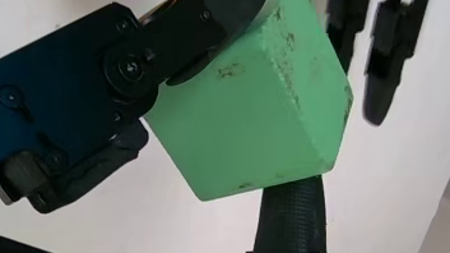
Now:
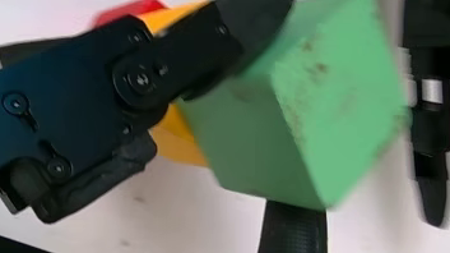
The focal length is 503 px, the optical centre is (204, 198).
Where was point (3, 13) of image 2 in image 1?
out of view
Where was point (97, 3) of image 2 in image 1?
out of view
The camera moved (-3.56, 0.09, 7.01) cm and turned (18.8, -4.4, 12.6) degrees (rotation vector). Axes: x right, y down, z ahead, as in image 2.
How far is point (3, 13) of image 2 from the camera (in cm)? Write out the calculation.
In image 1: out of view, so can't triangulate
Estimated depth ≈ 22.2 cm
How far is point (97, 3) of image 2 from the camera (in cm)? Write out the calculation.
In image 1: out of view, so can't triangulate
Estimated depth ≈ 24.7 cm
